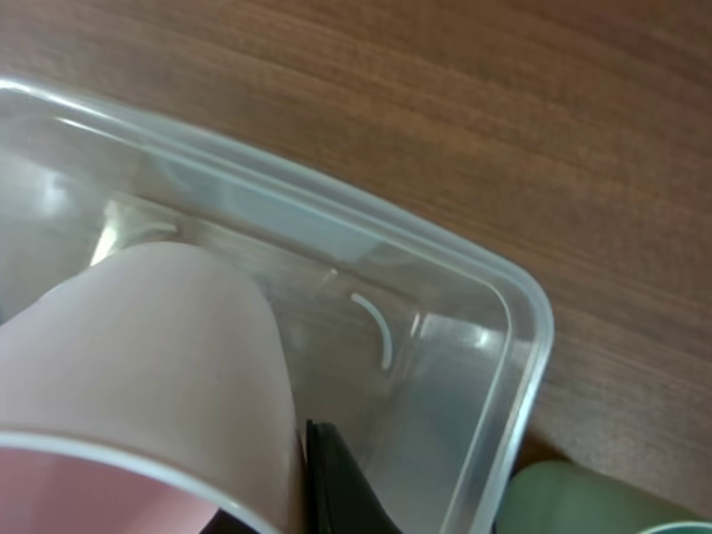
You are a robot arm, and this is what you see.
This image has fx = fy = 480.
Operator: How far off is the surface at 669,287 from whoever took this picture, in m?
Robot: about 0.254 m
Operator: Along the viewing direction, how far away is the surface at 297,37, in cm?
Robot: about 23.6 cm
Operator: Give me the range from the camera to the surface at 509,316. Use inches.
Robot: about 5.7 in
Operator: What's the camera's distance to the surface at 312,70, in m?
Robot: about 0.236 m
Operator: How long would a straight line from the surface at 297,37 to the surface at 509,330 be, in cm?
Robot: about 17.7 cm
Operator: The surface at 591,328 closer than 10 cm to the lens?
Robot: no
